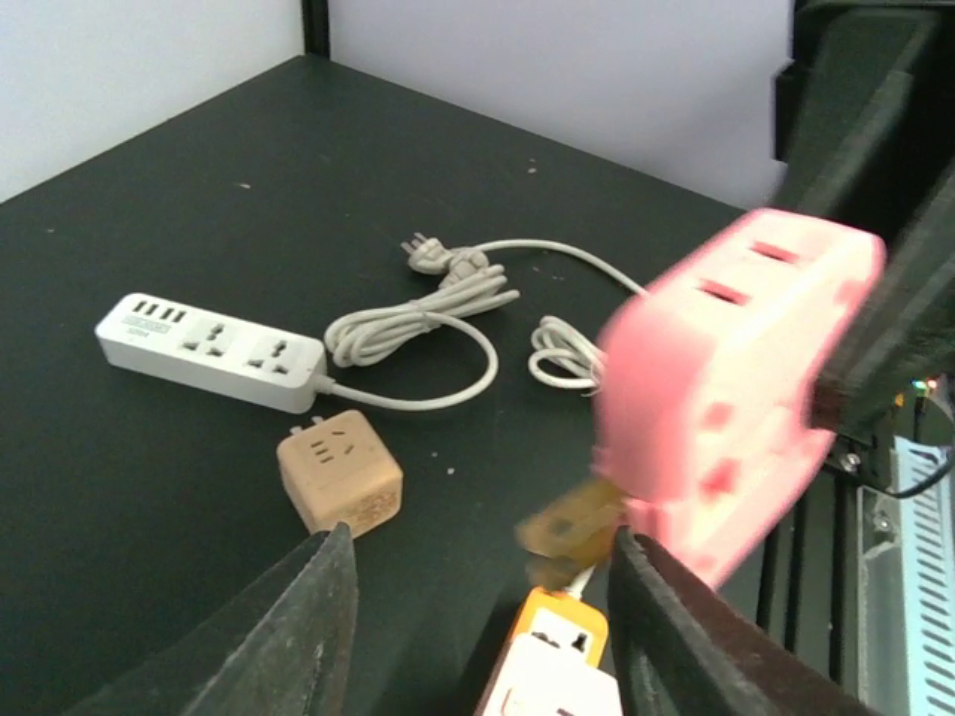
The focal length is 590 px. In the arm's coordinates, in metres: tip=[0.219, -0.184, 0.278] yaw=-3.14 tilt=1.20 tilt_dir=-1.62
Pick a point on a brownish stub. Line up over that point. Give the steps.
Brownish stub: at (567, 530)
Going straight down, the gripper lands: below the picture
Gap right in the picture: about 0.013 m
Gap up in the picture: about 0.005 m
Picture right, in the arm's axes = (cos(yaw), sin(yaw)) = (cos(-3.14), sin(-3.14)) = (-1.000, -0.002)
Picture up, in the arm's axes = (-sin(yaw), cos(yaw)) = (0.002, -1.000)
Move = gap right * picture right + gap up * picture up = 0.013 * (-1.000, -0.002) + 0.005 * (0.002, -1.000) = (-0.013, -0.005) m
Target = tip + move = (0.219, -0.184) + (-0.013, -0.005) = (0.206, -0.189) m
Length of the move = sqrt((-0.013)^2 + (-0.005)^2) = 0.014 m
Lined up before the move (within 0.02 m)? 0.014 < 0.02, so yes
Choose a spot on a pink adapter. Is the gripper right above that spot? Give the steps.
Pink adapter: at (731, 387)
Going straight down, the gripper lands: below the picture
Gap right in the picture: about 0.030 m
Gap up in the picture: about 0.012 m
Picture right, in the arm's axes = (cos(yaw), sin(yaw)) = (cos(-3.14), sin(-3.14)) = (-1.000, -0.002)
Picture up, in the arm's axes = (-sin(yaw), cos(yaw)) = (0.002, -1.000)
Move = gap right * picture right + gap up * picture up = 0.030 * (-1.000, -0.002) + 0.012 * (0.002, -1.000) = (-0.030, -0.012) m
Target = tip + move = (0.219, -0.184) + (-0.030, -0.012) = (0.189, -0.196) m
Length of the move = sqrt((-0.030)^2 + (-0.012)^2) = 0.032 m
Lined up (within 0.02 m)? 0.032 >= 0.02, so no
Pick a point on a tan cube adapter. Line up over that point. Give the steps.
Tan cube adapter: at (339, 475)
Going straight down, the gripper lands: below the picture
Gap right in the picture: about -0.057 m
Gap up in the picture: about 0.142 m
Picture right, in the arm's axes = (cos(yaw), sin(yaw)) = (cos(-3.14), sin(-3.14)) = (-1.000, -0.002)
Picture up, in the arm's axes = (-sin(yaw), cos(yaw)) = (0.002, -1.000)
Move = gap right * picture right + gap up * picture up = -0.057 * (-1.000, -0.002) + 0.142 * (0.002, -1.000) = (0.057, -0.142) m
Target = tip + move = (0.219, -0.184) + (0.057, -0.142) = (0.276, -0.326) m
Length of the move = sqrt(0.057^2 + (-0.142)^2) = 0.153 m
Lined up before the move (within 0.02 m)? 0.153 >= 0.02, so no
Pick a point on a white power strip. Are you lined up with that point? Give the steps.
White power strip: at (209, 346)
Going straight down, the gripper lands: below the picture
Gap right in the picture: about -0.169 m
Gap up in the picture: about 0.250 m
Picture right, in the arm's axes = (cos(yaw), sin(yaw)) = (cos(-3.14), sin(-3.14)) = (-1.000, -0.002)
Picture up, in the arm's axes = (-sin(yaw), cos(yaw)) = (0.002, -1.000)
Move = gap right * picture right + gap up * picture up = -0.169 * (-1.000, -0.002) + 0.250 * (0.002, -1.000) = (0.170, -0.250) m
Target = tip + move = (0.219, -0.184) + (0.170, -0.250) = (0.389, -0.434) m
Length of the move = sqrt(0.170^2 + (-0.250)^2) = 0.302 m
Lined up (within 0.02 m)? 0.302 >= 0.02, so no
